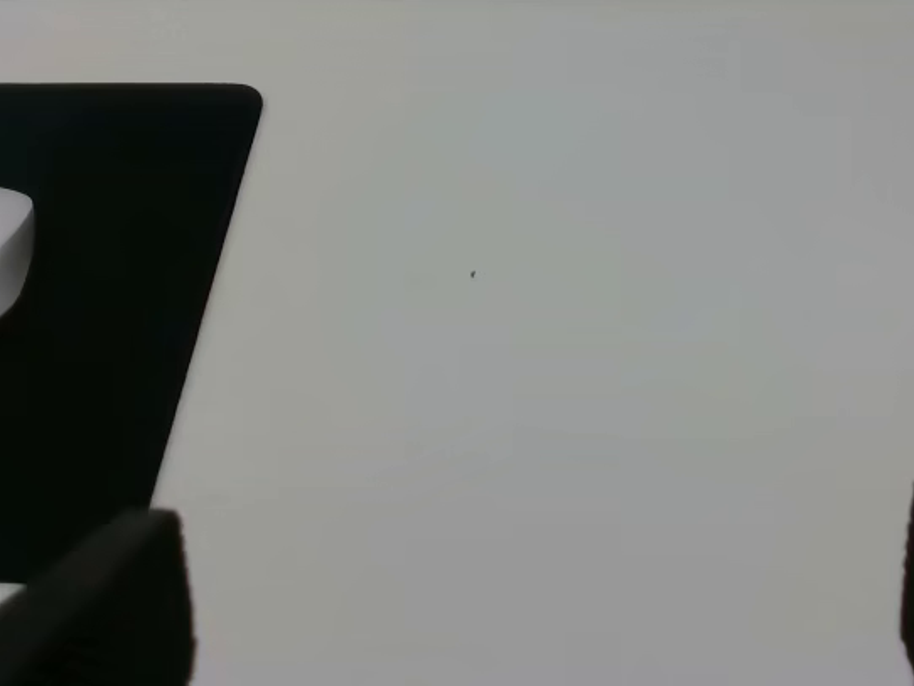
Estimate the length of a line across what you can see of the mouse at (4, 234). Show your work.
Real size ~ 6.1 cm
Edge pixels: (4, 189), (4, 314)
Size in pixels = 314 - 189 = 125 px
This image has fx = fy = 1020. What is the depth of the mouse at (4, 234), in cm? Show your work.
Distance = focal length * real size / size in pixels = 1020 * 6.1 / 125 = 49.8 cm
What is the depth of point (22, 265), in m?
0.490
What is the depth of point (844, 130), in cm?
56.7
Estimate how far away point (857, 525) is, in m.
0.411
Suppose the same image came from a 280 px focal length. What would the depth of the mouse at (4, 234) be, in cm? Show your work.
Distance = focal length * real size / size in pixels = 280 * 6.1 / 125 = 13.7 cm
